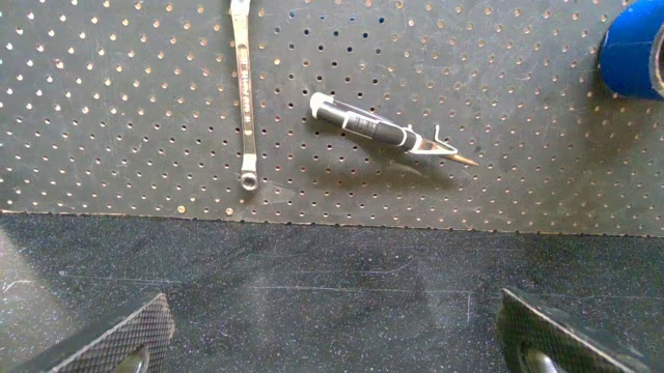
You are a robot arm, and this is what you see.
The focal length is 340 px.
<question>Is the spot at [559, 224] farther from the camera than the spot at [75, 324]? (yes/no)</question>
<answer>Yes</answer>
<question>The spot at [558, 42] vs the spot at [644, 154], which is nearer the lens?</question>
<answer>The spot at [558, 42]</answer>
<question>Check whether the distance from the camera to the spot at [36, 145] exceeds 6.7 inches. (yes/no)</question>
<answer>Yes</answer>
